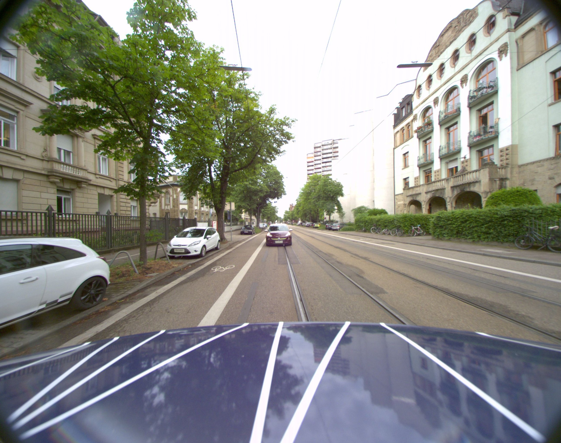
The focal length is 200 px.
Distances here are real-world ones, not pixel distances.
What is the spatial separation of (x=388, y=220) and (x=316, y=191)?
120 ft

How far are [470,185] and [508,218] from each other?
7.53 metres

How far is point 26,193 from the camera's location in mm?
11391

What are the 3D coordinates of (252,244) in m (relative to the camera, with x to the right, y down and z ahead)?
(-2.36, 1.63, 15.69)

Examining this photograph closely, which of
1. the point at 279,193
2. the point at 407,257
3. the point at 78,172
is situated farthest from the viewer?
the point at 279,193

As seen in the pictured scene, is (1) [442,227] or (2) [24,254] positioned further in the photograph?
(1) [442,227]

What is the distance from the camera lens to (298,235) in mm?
23679

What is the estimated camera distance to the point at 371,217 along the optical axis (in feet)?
79.2

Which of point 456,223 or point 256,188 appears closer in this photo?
point 456,223

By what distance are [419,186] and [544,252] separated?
47.8 feet

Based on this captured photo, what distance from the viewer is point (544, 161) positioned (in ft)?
42.1

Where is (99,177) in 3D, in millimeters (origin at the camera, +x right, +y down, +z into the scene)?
(-14782, -3714, 15975)

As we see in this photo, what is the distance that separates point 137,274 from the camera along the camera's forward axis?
611cm

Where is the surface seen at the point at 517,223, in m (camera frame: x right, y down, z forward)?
(11.31, 0.01, 9.45)

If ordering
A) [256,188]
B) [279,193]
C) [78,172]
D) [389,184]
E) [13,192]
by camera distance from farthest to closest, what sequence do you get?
[279,193] > [389,184] > [256,188] > [78,172] > [13,192]

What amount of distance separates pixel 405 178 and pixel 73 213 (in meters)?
34.8

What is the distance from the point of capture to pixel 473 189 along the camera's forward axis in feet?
50.7

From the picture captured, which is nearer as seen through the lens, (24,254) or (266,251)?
(24,254)

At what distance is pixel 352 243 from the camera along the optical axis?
49.0 feet

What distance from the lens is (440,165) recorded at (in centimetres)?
2050

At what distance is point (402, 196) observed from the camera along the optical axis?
2765 centimetres

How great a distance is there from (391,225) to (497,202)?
8.86 meters

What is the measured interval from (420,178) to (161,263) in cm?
2735
